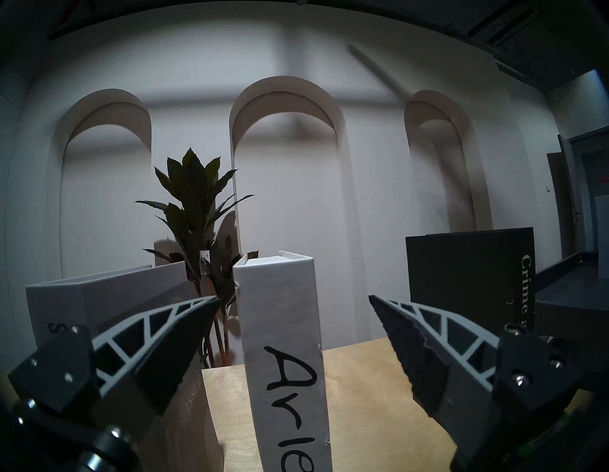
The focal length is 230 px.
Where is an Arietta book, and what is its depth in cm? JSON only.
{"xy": [287, 330], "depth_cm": 11.0}
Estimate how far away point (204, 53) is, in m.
1.422
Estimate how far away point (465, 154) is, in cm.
196.7
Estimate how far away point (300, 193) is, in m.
1.681
